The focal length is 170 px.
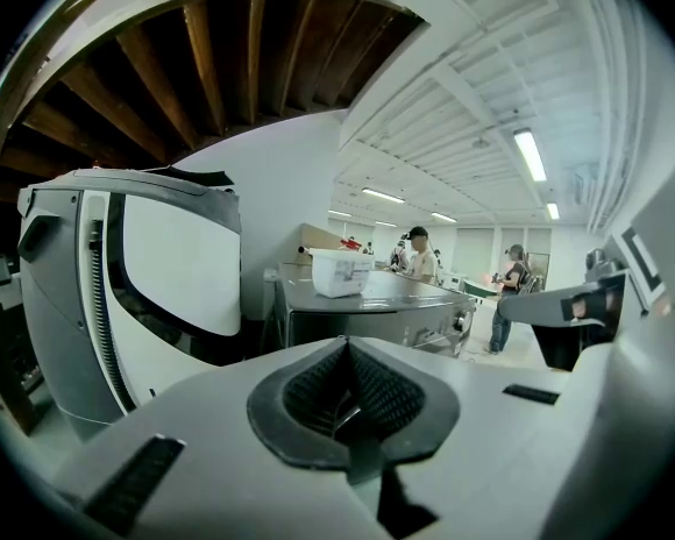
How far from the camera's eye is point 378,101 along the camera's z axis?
115.1 cm

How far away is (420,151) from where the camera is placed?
2095mm

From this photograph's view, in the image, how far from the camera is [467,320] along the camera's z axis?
433 millimetres

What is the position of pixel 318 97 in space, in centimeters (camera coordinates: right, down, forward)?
(-20.2, -159.5, 119.5)

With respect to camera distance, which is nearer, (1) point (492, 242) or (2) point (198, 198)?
(2) point (198, 198)

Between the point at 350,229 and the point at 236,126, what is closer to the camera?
the point at 236,126

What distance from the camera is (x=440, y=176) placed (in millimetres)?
2680

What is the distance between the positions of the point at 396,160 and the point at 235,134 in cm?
234.9

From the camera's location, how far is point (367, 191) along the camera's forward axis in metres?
3.572

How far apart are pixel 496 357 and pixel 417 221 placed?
12.707ft

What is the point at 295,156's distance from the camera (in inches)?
56.20

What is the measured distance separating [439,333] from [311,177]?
166.4 centimetres

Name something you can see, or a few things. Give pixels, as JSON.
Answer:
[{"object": "brown wooden stair underside", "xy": [211, 69]}]

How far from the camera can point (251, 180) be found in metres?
1.315

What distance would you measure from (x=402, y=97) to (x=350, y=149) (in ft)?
4.635

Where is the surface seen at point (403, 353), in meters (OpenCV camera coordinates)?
(0.035, 0.046, 0.088)

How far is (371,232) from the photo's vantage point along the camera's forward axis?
16.341 ft
